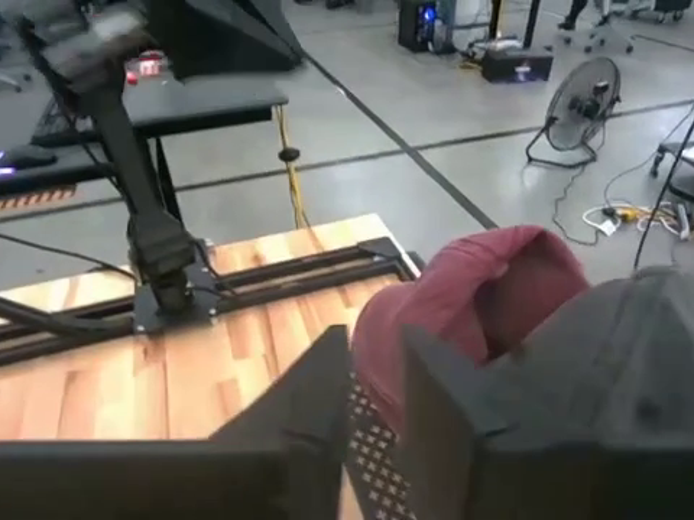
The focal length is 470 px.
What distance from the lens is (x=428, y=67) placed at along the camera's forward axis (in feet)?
14.892

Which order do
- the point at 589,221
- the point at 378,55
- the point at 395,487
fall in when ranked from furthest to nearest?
the point at 378,55, the point at 589,221, the point at 395,487

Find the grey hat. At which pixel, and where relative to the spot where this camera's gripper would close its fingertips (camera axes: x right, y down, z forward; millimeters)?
(661,363), offset (126, 25, 91)

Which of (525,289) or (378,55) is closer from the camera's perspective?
(525,289)

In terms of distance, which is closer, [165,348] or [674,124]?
[165,348]

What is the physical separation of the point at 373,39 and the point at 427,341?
5.811 metres

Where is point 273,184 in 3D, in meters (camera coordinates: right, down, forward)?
(-0.443, -0.458, 2.817)

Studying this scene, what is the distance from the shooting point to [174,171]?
9.795 feet

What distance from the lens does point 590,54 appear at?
447.9cm

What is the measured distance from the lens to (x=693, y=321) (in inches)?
8.20

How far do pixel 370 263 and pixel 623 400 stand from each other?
0.615 m

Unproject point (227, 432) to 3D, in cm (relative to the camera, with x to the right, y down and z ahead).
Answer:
(-1.6, 2.3, 6.0)

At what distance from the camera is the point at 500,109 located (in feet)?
11.972

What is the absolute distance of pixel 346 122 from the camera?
3.526 m

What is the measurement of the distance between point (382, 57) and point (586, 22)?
2.281 metres

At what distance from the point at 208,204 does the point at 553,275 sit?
99.20 inches

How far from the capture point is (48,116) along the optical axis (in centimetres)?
116.5

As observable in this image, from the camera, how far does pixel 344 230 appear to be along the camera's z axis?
0.900 metres
